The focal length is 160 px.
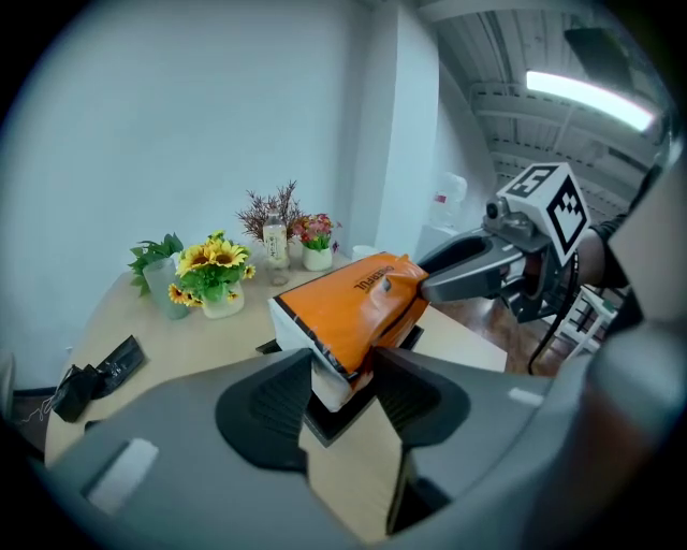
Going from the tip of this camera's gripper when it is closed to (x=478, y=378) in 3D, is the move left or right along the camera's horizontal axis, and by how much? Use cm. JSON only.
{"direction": "right", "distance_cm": 4.4}

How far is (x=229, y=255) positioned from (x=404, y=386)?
38.3 centimetres

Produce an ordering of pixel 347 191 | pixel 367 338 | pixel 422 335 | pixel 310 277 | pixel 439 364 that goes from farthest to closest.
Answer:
pixel 347 191 → pixel 310 277 → pixel 422 335 → pixel 367 338 → pixel 439 364

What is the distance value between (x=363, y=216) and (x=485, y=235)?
34.68 inches

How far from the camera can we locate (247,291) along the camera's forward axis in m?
0.42

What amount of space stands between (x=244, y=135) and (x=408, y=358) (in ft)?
2.97

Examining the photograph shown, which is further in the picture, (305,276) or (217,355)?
(305,276)

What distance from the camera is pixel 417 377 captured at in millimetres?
58

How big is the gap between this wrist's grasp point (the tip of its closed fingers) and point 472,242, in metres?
0.18

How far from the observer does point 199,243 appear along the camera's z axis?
59.7cm

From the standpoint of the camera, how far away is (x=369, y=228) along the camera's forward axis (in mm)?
953

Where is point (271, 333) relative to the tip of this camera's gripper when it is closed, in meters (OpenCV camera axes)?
(-0.157, 0.074, 0.200)

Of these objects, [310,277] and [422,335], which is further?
[310,277]

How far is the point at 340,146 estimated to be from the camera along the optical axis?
2.620 feet

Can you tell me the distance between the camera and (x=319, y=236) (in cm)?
52.7

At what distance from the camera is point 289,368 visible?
0.223 feet

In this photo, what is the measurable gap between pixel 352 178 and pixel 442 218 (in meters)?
0.87

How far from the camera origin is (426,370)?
0.193ft

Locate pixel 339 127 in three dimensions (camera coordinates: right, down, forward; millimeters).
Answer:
(-15, -825, 735)

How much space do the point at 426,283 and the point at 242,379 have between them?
0.14 meters

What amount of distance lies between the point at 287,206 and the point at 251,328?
371 millimetres

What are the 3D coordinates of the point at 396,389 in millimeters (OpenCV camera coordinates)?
(28, 60, 71)

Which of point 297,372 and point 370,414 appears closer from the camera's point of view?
point 297,372

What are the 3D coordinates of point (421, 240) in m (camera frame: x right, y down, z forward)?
(0.726, -0.301, 1.390)

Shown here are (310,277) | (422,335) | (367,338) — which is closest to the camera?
(367,338)

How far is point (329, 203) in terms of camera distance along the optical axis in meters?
0.93

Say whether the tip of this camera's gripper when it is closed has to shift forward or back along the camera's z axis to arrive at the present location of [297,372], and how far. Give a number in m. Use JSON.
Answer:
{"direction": "back", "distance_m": 0.034}
